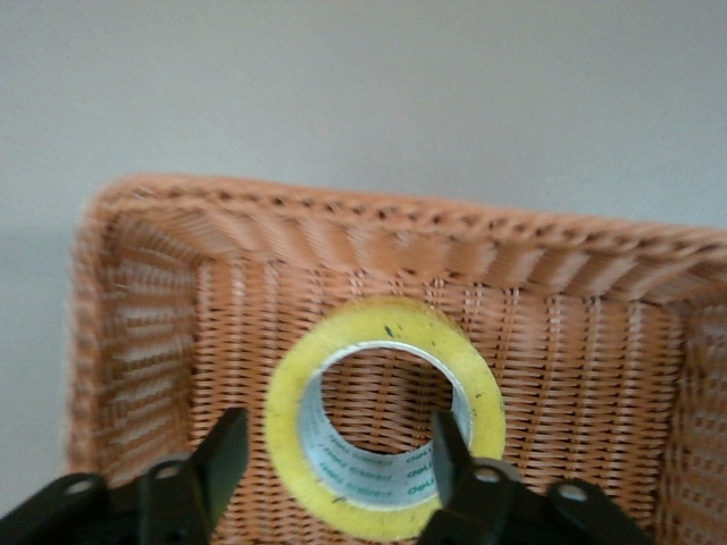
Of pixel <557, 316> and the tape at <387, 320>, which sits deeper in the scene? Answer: pixel <557, 316>
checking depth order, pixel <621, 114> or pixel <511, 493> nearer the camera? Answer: pixel <511, 493>
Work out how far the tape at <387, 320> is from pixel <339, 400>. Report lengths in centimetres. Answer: 8.4 cm
